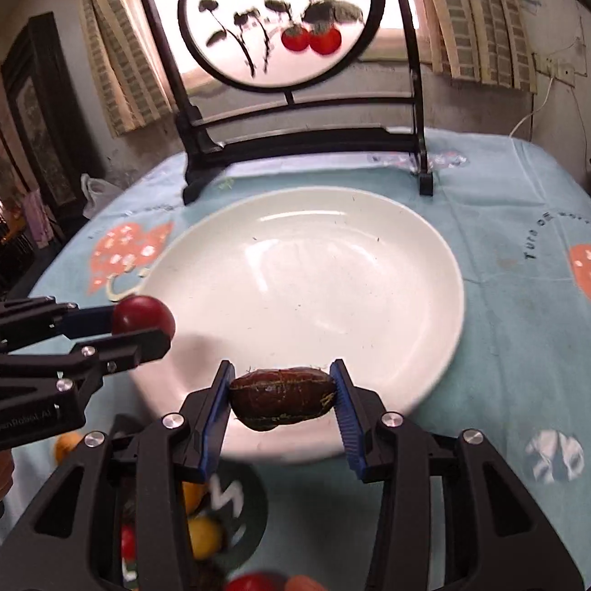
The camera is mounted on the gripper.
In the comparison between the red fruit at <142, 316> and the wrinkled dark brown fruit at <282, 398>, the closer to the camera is the wrinkled dark brown fruit.
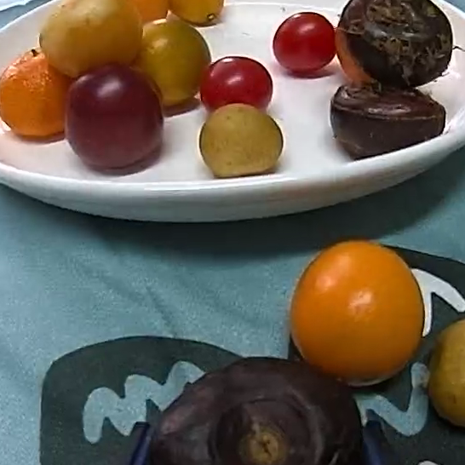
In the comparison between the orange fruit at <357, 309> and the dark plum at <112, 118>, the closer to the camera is the orange fruit.
